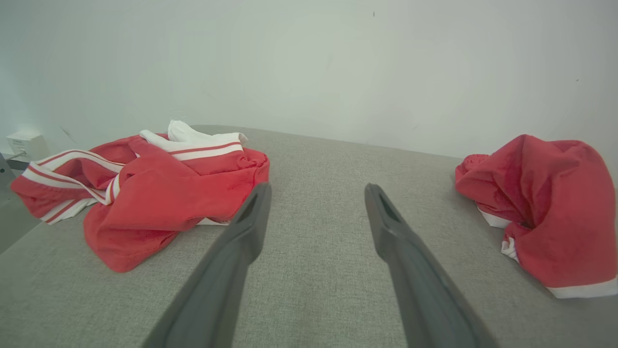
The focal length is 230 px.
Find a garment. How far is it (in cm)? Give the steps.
Position in the image: (551, 207)
Opposite edges: (533, 136), (538, 281)
Apparent size = sqrt((538 - 533)**2 + (281 - 136)**2) = 145 px
Physical size ~ 14.9 cm
Distance from the camera = focal length * physical size / apparent size = 230 * 14.9 / 145 = 23.6 cm
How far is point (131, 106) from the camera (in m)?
0.634
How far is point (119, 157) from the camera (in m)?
0.289
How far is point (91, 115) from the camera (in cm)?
65.0
